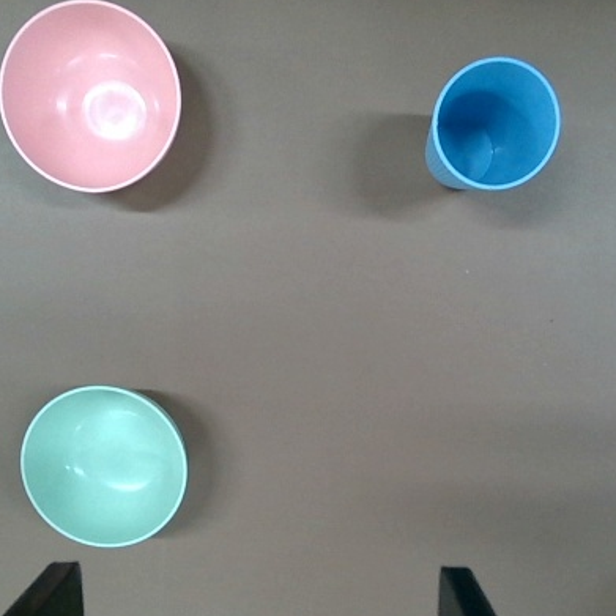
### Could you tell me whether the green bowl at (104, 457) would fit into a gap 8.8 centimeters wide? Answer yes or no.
No.

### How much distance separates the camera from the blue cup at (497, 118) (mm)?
About 460 millimeters.

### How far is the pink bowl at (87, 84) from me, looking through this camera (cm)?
About 48.1 centimeters.

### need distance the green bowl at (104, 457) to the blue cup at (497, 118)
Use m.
About 0.426 meters.

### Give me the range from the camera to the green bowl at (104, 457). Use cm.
About 53.5 centimeters.

